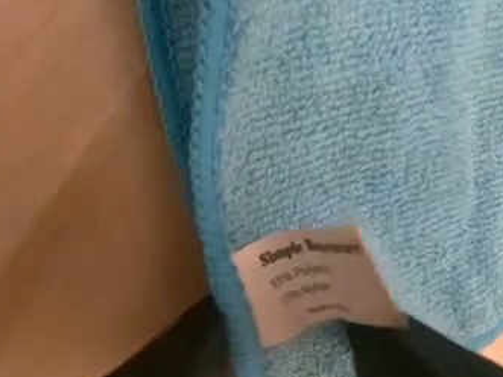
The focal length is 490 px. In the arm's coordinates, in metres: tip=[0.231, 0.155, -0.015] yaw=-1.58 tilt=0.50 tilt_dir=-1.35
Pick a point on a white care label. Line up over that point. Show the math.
White care label: pixel (316, 285)
Spot straight below the gripper: (298, 311)
Offset right in the picture ≈ -0.006 m (measured in the arm's xy plane; from this camera angle, the point appears right of the landing spot)
Offset up in the picture ≈ 0.013 m
Picture right, in the arm's axes = (cos(yaw), sin(yaw)) = (cos(-1.58), sin(-1.58)) = (-0.009, -1.000)
Picture up, in the arm's axes = (-sin(yaw), cos(yaw)) = (1.000, -0.009)
Move = offset right × picture right + offset up × picture up = -0.006 × (-0.009, -1.000) + 0.013 × (1.000, -0.009) = (0.013, 0.006) m
Target = tip + move = (0.231, 0.155) + (0.013, 0.006) = (0.244, 0.161) m
Distance to move = √(0.013² + 0.006²) = 0.014 m
Lined up to begin with (within 0.02 m)? 0.014 < 0.02, so yes
